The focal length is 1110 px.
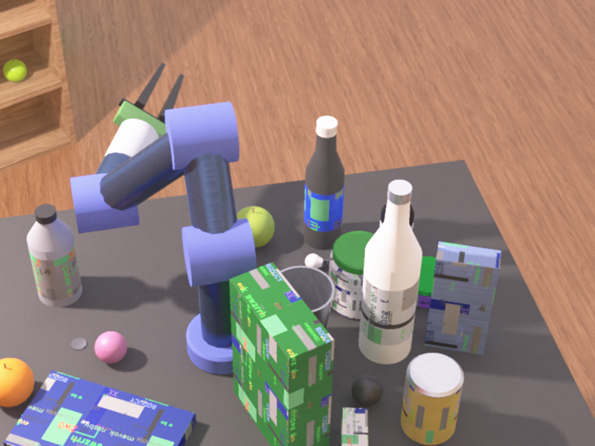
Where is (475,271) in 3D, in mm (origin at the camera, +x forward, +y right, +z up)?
(1491, 240, -66)

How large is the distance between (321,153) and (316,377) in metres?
0.41

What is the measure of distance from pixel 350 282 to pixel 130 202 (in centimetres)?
33.4

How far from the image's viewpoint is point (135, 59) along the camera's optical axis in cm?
342.0

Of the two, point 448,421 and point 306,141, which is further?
point 306,141

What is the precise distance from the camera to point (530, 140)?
10.315 feet

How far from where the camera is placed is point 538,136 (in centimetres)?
315.9

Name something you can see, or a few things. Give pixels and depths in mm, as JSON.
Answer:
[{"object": "box", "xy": [280, 360], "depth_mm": 1321}, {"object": "can", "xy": [431, 398], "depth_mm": 1410}]

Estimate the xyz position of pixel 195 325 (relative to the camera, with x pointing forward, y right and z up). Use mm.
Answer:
(1587, -145, -148)

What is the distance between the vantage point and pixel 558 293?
2.70m

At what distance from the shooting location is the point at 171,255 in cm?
174.3

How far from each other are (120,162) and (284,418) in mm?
454

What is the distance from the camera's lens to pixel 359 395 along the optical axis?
1.50 meters

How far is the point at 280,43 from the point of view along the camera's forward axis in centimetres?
349.4

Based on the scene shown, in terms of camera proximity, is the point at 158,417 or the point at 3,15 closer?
the point at 158,417

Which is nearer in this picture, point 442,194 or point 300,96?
point 442,194

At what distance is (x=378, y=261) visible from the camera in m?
1.46

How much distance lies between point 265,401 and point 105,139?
183.0 cm
